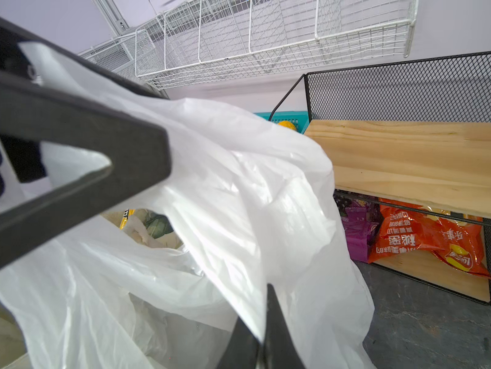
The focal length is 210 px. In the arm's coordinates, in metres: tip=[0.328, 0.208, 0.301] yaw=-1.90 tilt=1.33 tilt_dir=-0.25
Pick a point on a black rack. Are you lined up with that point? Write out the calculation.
Black rack: at (490, 86)
Spot straight below the gripper: (257, 295)
Offset right in the picture ≈ 0.284 m
Offset up in the picture ≈ 0.225 m
Picture right, in the arm's axes = (cos(yaw), sin(yaw)) = (cos(-1.90), sin(-1.90)) = (-0.323, -0.946)
Picture up, in the arm's axes = (-sin(yaw), cos(yaw)) = (0.946, -0.323)
Move = offset right × picture right + offset up × picture up = 0.284 × (-0.323, -0.946) + 0.225 × (0.946, -0.323) = (0.121, -0.341) m
Goal = tip + move = (0.328, 0.208) + (0.121, -0.341) = (0.449, -0.133) m
Length of the move = √(0.121² + (-0.341)²) = 0.362 m
Lined up (within 0.02 m)? 0.362 ≥ 0.02, so no
